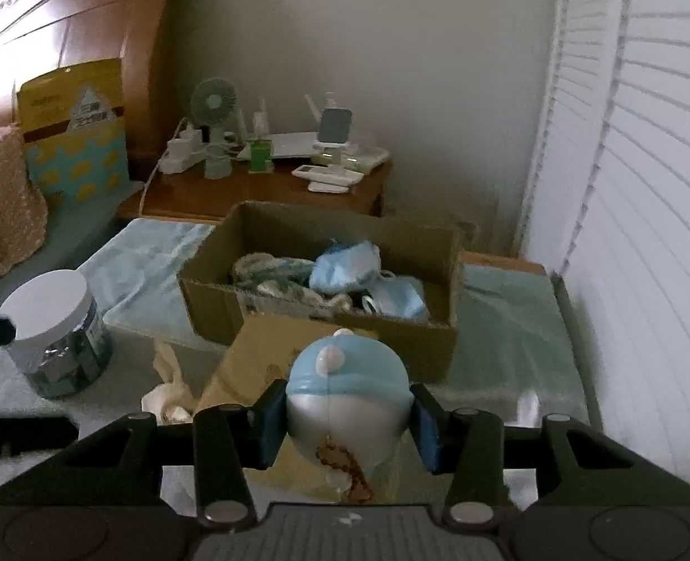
Is the spot at pixel (218, 4) more distant from the camera than 0.4 m? Answer: Yes
From where this photo was taken, how far away is the spot at pixel (446, 95)? Answer: Roughly 0.859 m
What depth would a depth sensor at the camera report for the spot at pixel (540, 377)? Answer: Roughly 0.318 m
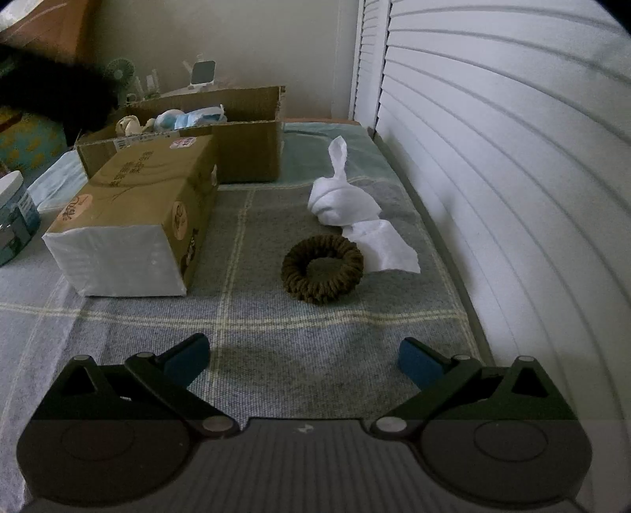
Is the spot at pixel (176, 45) more distant from the camera than 0.28 m? Answer: Yes
From where this photo was taken, how far away is the spot at pixel (531, 175)? Answer: Roughly 0.120 m
What depth would a depth sensor at the camera report for the spot at pixel (450, 211)? Answer: Roughly 0.221 m
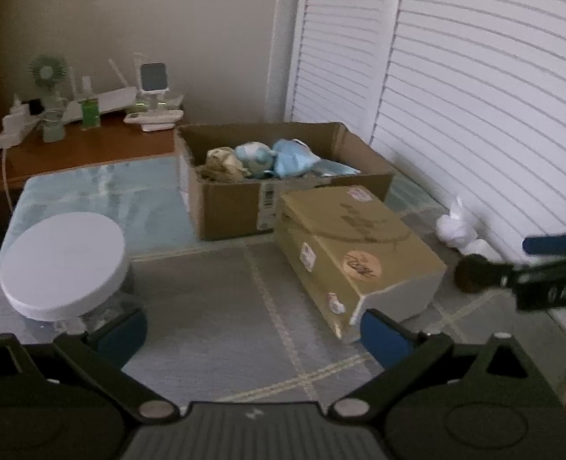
Is the spot at pixel (440, 163) more distant from the camera than 0.3 m? Answer: Yes
From where this photo was taken, how far away is the spot at pixel (372, 197)? Answer: Roughly 0.318 m
What depth would a depth sensor at the camera report for the spot at pixel (10, 41)? Answer: Roughly 0.557 m
